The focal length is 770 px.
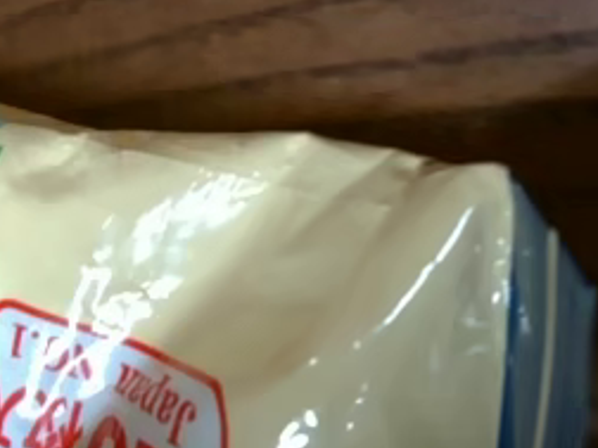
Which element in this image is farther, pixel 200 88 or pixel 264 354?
pixel 200 88

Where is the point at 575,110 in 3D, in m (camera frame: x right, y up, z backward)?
(0.025, 0.010, -0.072)

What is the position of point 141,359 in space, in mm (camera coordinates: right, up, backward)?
(-16, -14, -78)

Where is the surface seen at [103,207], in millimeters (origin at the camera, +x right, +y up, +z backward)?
(-22, 2, -85)

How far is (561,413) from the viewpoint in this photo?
0.072m

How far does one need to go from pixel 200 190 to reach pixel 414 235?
0.024 metres

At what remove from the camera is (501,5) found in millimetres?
73

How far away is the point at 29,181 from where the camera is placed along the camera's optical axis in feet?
0.299

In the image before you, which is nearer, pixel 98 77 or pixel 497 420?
pixel 497 420

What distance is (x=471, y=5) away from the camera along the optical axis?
7.4 centimetres

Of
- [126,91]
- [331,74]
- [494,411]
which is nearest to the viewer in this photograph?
[494,411]

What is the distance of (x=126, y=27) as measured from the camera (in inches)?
4.02

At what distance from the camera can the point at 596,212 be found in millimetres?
74

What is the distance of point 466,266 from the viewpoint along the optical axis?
0.064 meters

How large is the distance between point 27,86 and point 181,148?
0.157ft

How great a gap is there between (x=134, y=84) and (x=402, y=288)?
2.20 inches

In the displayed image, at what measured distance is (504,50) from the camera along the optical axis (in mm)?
74

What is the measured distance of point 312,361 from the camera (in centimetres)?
6.7

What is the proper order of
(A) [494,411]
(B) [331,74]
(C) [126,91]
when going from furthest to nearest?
(C) [126,91]
(B) [331,74]
(A) [494,411]

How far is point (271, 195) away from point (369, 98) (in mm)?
16
